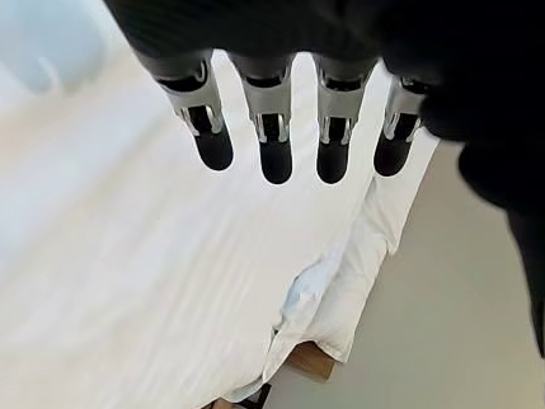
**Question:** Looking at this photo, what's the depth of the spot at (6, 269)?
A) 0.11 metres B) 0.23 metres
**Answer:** B

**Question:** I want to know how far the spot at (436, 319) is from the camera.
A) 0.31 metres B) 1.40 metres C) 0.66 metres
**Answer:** B

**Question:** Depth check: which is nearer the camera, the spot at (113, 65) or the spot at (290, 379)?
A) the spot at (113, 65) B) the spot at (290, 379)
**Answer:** A

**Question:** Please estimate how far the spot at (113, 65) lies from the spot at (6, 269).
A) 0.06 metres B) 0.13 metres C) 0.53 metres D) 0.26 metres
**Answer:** B

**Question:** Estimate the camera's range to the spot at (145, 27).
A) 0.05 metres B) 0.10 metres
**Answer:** B

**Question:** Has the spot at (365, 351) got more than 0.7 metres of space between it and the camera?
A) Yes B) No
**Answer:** A

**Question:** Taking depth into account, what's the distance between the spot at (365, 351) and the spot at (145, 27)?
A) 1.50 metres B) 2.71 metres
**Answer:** A

